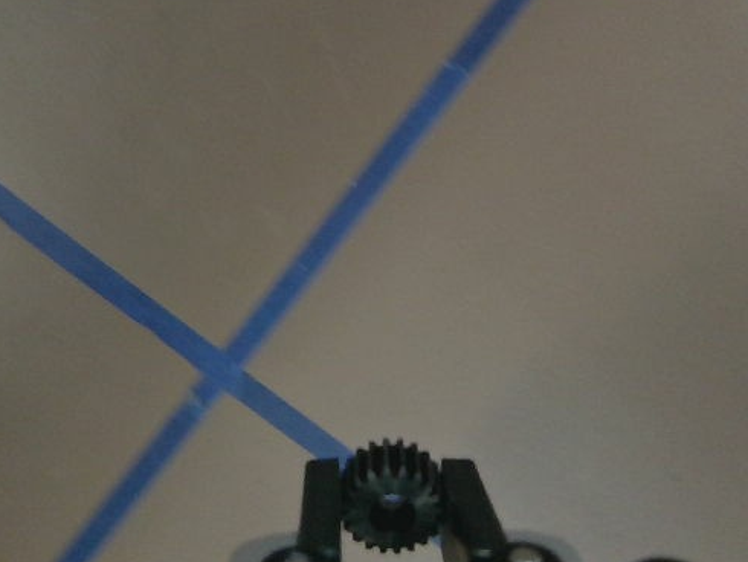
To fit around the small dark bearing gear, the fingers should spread 19mm.
